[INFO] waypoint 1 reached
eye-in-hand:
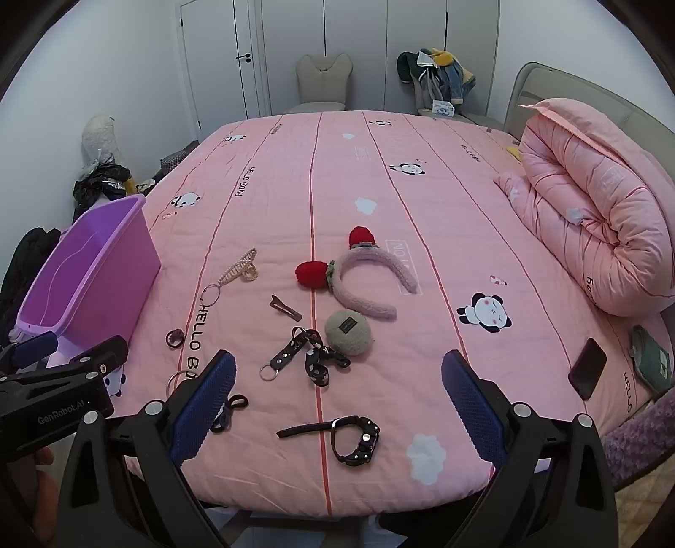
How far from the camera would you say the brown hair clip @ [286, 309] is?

0.457 m

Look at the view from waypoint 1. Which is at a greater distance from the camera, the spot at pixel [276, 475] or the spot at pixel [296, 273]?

the spot at pixel [296, 273]

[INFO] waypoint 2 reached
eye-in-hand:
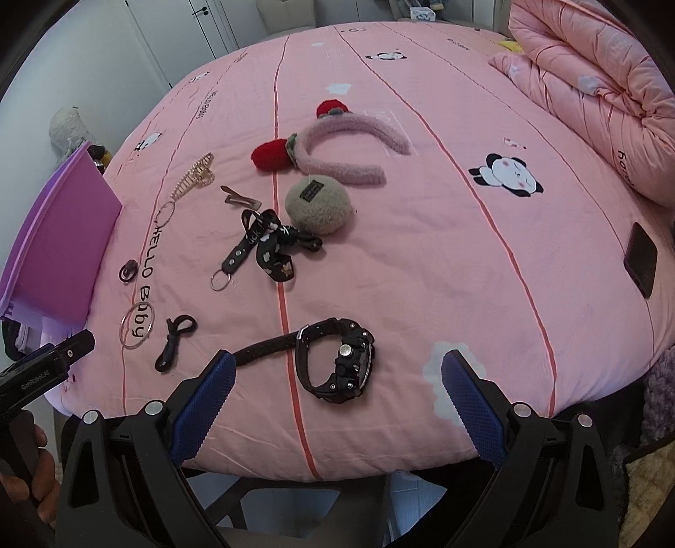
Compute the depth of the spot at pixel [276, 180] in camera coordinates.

0.337 m

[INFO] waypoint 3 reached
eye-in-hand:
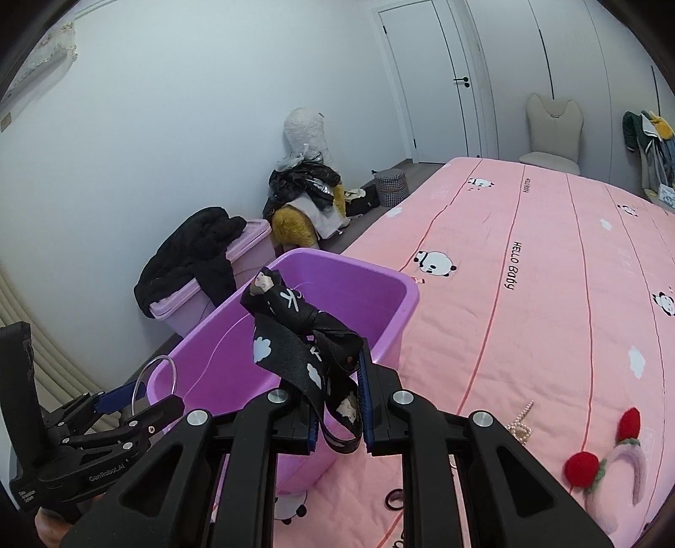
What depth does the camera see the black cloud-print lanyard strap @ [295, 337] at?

0.090 m

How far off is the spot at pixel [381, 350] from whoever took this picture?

0.269 m

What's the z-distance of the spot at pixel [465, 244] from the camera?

0.648 m

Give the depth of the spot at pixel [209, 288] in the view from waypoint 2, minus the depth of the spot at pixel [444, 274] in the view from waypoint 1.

-0.228 m

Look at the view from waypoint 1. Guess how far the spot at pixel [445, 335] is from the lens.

0.419 m

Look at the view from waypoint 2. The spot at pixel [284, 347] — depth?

0.233 m

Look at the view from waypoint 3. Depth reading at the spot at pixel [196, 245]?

0.945 m

